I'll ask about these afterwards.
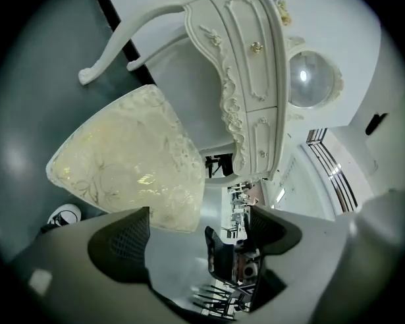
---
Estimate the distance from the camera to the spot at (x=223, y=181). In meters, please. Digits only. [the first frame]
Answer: 0.667
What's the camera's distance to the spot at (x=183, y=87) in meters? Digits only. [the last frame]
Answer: 0.595
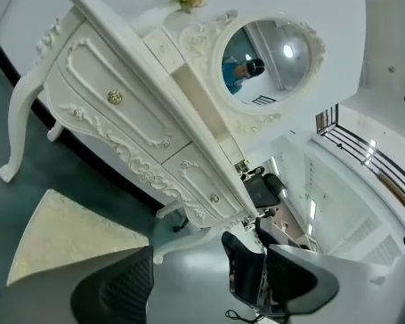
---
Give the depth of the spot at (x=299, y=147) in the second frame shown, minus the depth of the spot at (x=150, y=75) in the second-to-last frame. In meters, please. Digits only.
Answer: 2.236
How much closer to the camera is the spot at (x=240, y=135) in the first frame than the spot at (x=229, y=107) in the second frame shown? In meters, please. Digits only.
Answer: 0.294
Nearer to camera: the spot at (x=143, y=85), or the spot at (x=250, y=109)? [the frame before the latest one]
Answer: spot at (x=250, y=109)
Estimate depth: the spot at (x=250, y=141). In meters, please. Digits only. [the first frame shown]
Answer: 0.401
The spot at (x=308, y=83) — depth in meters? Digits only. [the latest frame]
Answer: 0.630
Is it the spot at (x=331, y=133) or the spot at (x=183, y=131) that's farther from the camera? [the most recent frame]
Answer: spot at (x=331, y=133)
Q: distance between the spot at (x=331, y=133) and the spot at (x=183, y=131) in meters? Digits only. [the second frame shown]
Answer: 3.944
